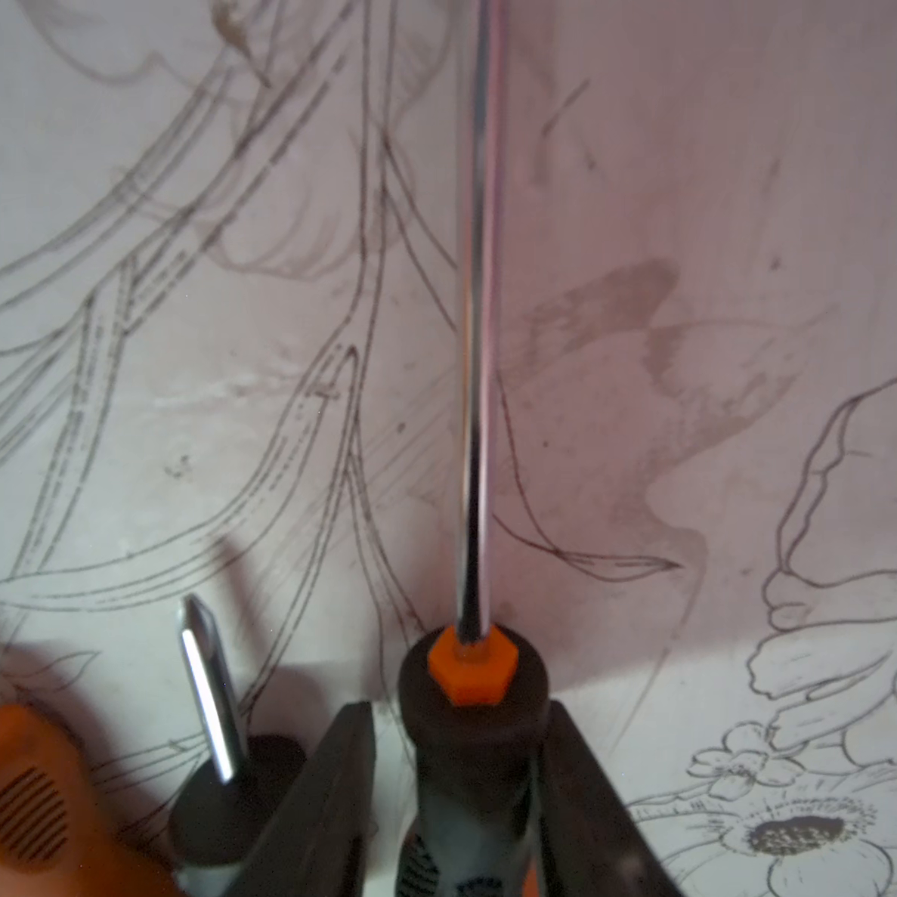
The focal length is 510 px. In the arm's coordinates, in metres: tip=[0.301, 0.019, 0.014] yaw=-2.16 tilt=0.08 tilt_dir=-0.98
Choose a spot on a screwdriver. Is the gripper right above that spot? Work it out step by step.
Screwdriver: at (12, 828)
Spot straight below the gripper: (454, 734)
Offset right in the image ≈ -0.078 m
Offset up in the image ≈ -0.010 m
Image right, in the arm's axes = (cos(yaw), sin(yaw)) = (cos(-2.16), sin(-2.16)) = (-0.556, -0.831)
Image up, in the arm's axes = (-sin(yaw), cos(yaw)) = (0.831, -0.556)
Move = offset right × image right + offset up × image up = -0.078 × (-0.556, -0.831) + (-0.010) × (0.831, -0.556) = (0.035, 0.070) m
Goal = tip + move = (0.301, 0.019) + (0.035, 0.070) = (0.336, 0.089) m
Distance to move = √(0.035² + 0.070²) = 0.078 m
Lined up (within 0.02 m)? 0.078 ≥ 0.02, so no
